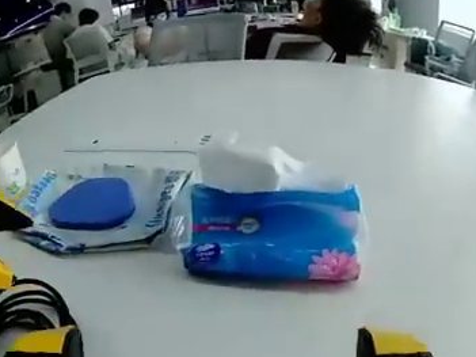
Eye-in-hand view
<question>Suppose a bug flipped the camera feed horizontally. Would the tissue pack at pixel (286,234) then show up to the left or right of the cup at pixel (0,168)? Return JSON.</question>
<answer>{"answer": "left"}</answer>
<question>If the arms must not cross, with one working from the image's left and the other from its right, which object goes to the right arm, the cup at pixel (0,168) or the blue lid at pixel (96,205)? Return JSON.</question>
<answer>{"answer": "the blue lid"}</answer>
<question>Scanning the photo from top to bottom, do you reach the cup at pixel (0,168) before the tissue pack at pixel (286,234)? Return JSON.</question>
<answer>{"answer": "yes"}</answer>
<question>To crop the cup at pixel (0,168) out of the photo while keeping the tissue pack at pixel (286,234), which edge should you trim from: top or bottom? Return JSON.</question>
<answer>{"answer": "top"}</answer>
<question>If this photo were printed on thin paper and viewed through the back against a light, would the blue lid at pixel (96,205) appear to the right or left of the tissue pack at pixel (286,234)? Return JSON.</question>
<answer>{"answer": "right"}</answer>
